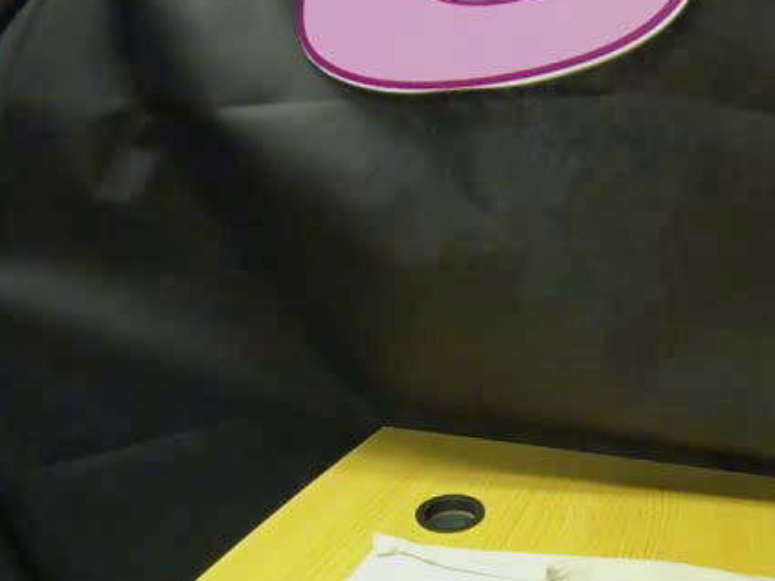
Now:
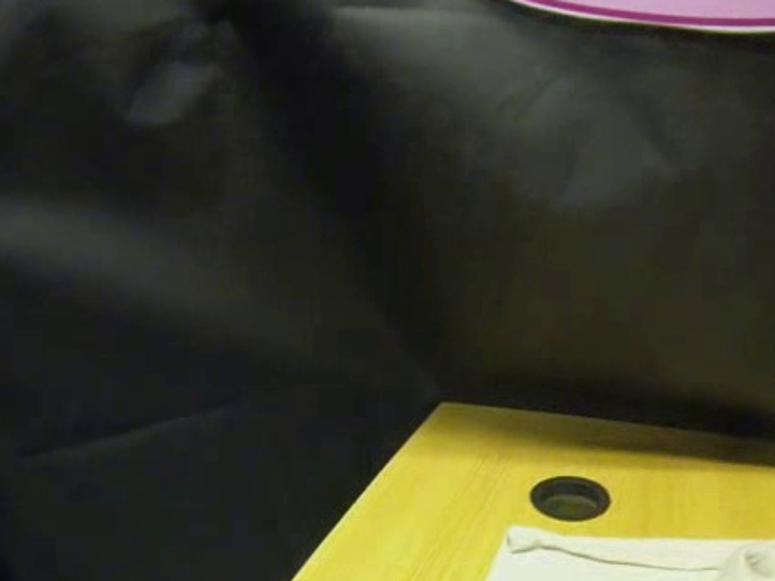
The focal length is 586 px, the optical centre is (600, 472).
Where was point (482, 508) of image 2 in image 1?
[371, 520]
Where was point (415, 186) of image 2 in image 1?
[317, 240]
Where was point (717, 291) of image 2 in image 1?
[581, 322]
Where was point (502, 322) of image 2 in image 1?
[402, 356]
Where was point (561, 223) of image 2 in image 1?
[435, 267]
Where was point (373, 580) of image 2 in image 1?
[266, 577]
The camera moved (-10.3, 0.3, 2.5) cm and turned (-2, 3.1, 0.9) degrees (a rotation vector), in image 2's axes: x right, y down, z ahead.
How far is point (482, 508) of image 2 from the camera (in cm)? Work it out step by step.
In image 1: (371, 520)
Lens distortion: too large to triangulate
Depth ~ 33.6 cm
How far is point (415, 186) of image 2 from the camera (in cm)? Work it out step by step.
In image 1: (317, 240)
Lens distortion: too large to triangulate
Depth ~ 29.2 cm
